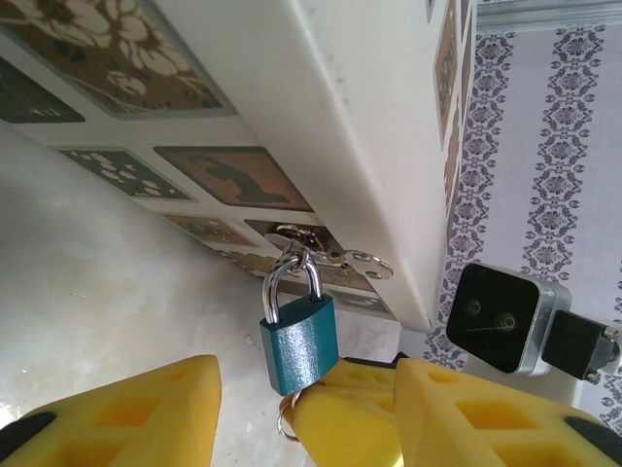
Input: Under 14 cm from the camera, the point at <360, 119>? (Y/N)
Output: Y.
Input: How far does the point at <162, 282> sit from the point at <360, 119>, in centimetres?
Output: 10.7 cm.
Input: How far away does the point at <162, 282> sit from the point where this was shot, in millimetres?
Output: 142 mm.
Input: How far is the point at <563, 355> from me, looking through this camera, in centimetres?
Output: 15.3 cm.
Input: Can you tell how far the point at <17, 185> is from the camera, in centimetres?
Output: 9.4 cm.
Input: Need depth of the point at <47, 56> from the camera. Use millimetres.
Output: 60 mm.
